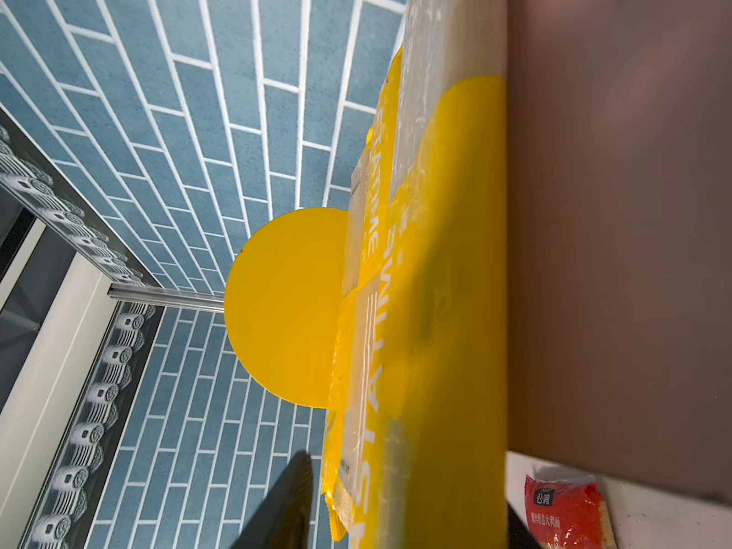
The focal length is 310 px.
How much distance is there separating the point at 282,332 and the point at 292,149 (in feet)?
0.711

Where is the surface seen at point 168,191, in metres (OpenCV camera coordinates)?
(-0.291, -0.114, 0.473)

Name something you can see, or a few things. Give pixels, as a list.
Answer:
- bag [429,332]

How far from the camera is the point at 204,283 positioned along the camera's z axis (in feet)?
2.521

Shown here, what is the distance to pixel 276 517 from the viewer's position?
6.5 centimetres

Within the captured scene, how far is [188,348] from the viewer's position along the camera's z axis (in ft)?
2.575

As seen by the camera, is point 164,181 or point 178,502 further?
point 178,502

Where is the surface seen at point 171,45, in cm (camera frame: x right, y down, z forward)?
(-17.5, -19.4, 29.5)

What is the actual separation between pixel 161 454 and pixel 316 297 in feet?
2.133

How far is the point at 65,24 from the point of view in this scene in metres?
0.288

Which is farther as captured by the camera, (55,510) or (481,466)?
(55,510)

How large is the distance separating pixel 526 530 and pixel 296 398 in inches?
9.87

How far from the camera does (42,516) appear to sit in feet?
1.983

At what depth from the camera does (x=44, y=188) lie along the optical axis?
48.4cm

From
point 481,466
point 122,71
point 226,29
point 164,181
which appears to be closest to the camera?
point 481,466

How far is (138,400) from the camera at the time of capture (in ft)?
2.354

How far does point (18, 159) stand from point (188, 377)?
500 millimetres

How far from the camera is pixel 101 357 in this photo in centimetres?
73.6
